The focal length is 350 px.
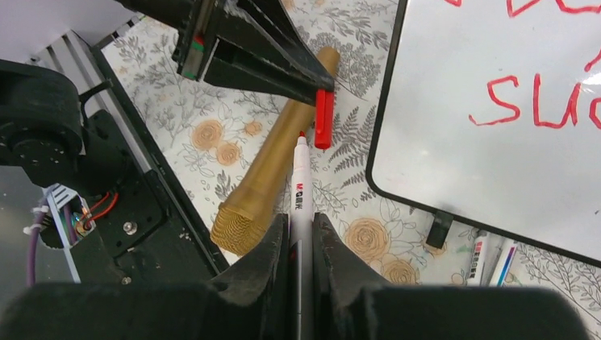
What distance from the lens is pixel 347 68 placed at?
391 mm

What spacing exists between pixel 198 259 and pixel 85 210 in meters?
0.166

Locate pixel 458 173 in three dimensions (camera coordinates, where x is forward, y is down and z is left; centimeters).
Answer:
(26.2, 0.3, -12.0)

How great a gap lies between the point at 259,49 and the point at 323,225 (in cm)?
13.2

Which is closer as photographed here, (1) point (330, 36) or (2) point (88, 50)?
(1) point (330, 36)

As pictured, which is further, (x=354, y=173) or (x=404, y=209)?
(x=354, y=173)

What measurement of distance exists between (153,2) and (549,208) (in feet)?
0.972

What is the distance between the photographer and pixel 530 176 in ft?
0.783

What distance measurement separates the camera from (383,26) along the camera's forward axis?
0.403 m

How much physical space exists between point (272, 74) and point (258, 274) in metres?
0.172

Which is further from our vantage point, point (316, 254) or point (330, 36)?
point (330, 36)

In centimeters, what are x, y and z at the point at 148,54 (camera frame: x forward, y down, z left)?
(49.1, -16.1, 21.2)

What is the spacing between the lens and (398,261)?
0.956ft

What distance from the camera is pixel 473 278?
0.263m

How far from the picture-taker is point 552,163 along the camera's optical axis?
229 mm

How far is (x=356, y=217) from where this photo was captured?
0.317 m

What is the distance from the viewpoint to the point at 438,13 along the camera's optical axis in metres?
0.228

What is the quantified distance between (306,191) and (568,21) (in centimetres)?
18.3

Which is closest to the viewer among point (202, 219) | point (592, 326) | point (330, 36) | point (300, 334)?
point (300, 334)

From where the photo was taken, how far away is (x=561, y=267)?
0.259m

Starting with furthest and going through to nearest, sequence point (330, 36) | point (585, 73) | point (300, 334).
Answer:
point (330, 36), point (585, 73), point (300, 334)

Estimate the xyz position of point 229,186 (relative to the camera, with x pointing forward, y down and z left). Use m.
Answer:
(0.365, 0.017, 0.074)
